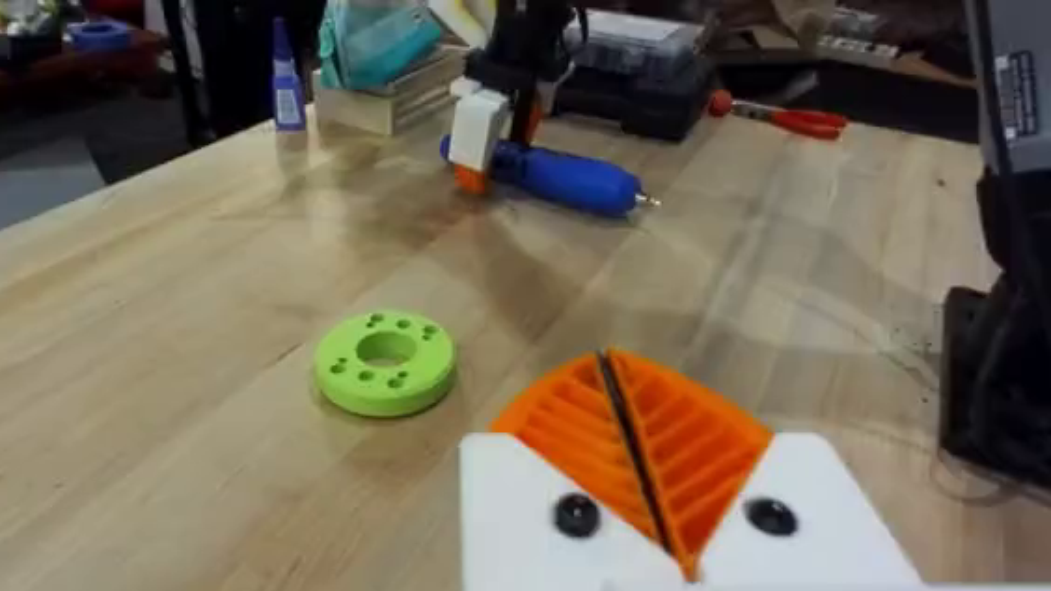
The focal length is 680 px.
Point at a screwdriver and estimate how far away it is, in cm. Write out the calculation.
Position in the image: (580, 183)
Endpoints: (569, 205), (581, 156)
Size in pixels = sqrt((581 - 569)^2 + (205 - 156)^2) = 50 px
Physical size: about 4.5 cm
Depth = focal length * physical size / size in pixels = 680 * 4.5 / 50 = 61.2 cm
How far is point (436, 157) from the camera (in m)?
0.728
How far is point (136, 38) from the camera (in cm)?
144.4
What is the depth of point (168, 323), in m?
0.478
